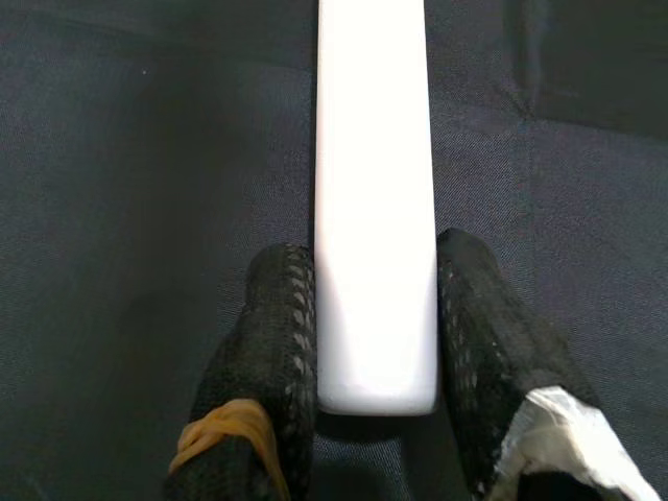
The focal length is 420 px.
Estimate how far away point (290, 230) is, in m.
0.121
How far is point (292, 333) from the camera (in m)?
0.066
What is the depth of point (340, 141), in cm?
9.7
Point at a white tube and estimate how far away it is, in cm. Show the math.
Pixel: (374, 185)
Opposite edges: (315, 208), (433, 206)
Apparent size = √((433 − 315)² + (208 − 206)²) = 118 px
True size ≈ 2.6 cm
Distance = focal length × true size ÷ apparent size = 420 × 2.6 ÷ 118 = 9.3 cm
